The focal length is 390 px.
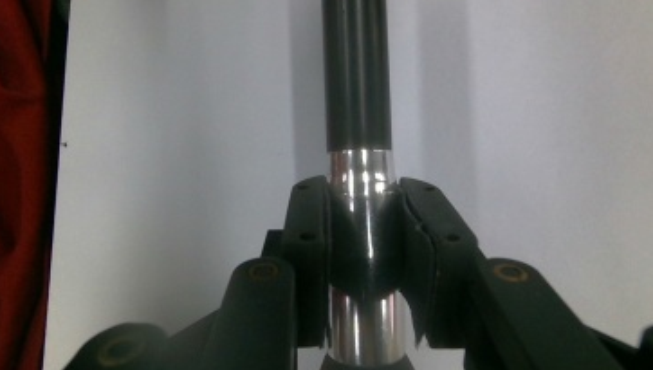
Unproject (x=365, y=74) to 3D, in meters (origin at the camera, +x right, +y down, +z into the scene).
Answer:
(0.008, -0.023, 0.082)

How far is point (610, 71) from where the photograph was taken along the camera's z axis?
152mm

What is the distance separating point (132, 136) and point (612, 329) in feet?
0.663

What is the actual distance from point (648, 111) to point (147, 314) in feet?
0.697

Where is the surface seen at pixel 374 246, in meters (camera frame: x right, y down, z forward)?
(0.010, 0.013, 0.082)

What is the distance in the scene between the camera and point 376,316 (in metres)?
0.083

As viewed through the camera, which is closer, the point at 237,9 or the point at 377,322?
the point at 377,322

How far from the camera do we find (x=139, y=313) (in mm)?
157

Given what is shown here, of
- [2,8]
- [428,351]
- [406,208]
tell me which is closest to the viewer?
[406,208]

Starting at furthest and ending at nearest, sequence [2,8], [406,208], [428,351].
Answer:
[2,8] > [428,351] > [406,208]

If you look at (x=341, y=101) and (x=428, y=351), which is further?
(x=428, y=351)

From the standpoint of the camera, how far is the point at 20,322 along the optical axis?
0.732ft

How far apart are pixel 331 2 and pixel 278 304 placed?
6.2cm

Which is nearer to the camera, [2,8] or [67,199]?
[67,199]

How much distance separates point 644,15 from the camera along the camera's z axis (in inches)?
6.00

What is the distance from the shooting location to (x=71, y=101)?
0.164 m

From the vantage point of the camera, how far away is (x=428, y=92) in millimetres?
155

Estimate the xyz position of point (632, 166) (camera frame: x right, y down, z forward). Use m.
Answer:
(0.117, -0.007, 0.149)

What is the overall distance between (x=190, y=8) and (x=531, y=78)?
142 mm

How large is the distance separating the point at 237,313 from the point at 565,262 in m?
0.139

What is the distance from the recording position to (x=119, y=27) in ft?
0.542

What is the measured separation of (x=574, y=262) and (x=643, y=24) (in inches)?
3.83

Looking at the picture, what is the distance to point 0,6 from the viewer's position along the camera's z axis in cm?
21.5
